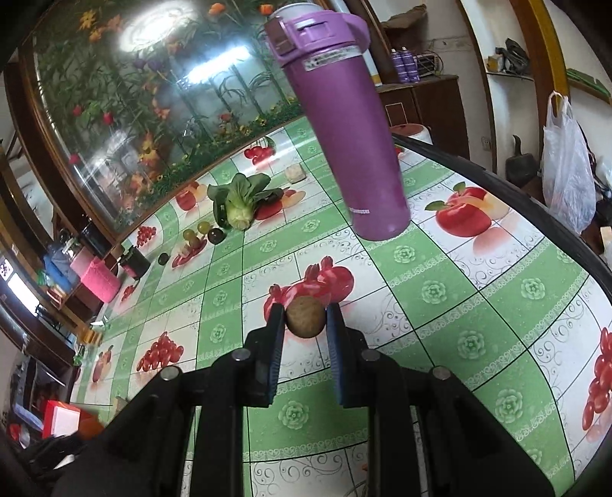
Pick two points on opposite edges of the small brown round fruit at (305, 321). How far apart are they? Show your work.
Actual size ~ 2.1 cm
Edges: (302, 296), (308, 338)
Size in pixels = sqrt((308 - 302)**2 + (338 - 296)**2) = 42 px
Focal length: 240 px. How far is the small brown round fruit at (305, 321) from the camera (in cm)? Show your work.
Depth = focal length * actual size / size in pixels = 240 * 2.1 / 42 = 12.0 cm
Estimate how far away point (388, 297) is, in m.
0.171
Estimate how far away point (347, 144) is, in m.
0.164
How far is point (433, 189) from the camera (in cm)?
23.5
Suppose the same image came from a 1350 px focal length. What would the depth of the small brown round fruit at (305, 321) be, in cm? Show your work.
Depth = focal length * actual size / size in pixels = 1350 * 2.1 / 42 = 67.5 cm
